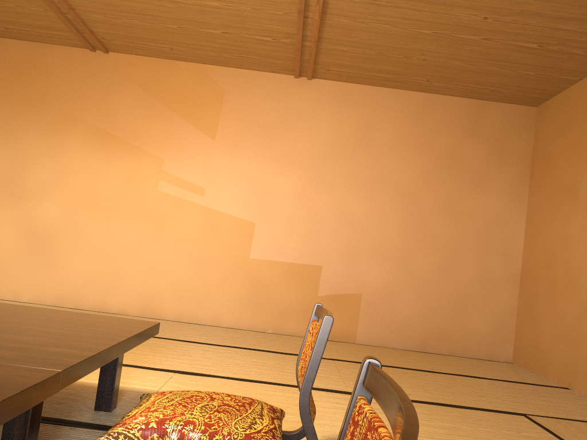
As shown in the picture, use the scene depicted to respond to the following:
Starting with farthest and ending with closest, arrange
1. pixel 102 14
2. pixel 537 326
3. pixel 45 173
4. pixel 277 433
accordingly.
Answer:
1. pixel 45 173
2. pixel 537 326
3. pixel 102 14
4. pixel 277 433

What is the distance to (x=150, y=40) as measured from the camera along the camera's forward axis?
4.55 metres

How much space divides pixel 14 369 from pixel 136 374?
155 cm

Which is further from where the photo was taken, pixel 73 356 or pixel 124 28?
pixel 124 28

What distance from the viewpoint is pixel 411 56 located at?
4.20 meters

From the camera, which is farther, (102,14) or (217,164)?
(217,164)

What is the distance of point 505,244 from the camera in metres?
4.91

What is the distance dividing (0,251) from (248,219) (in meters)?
2.36

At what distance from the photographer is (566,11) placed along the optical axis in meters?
3.25

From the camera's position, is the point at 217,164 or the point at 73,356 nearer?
the point at 73,356

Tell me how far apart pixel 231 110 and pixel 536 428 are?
3.68m

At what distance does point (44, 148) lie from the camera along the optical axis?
4.89m

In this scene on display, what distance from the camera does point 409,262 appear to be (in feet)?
16.0

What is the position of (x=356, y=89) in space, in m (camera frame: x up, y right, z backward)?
(1.38, 0.62, -4.98)

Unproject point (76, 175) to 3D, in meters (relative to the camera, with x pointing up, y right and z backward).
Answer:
(0.52, -2.08, -4.88)

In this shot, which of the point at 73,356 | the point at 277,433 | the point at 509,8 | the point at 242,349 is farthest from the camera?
the point at 242,349

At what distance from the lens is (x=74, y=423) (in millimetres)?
1887

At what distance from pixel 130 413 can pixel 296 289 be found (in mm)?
3243

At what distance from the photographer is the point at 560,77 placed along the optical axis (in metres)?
4.24

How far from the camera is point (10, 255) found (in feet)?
15.8

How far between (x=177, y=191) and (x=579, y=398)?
3717 millimetres

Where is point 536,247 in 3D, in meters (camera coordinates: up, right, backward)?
(-0.16, 2.22, -4.65)

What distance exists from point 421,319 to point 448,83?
222cm
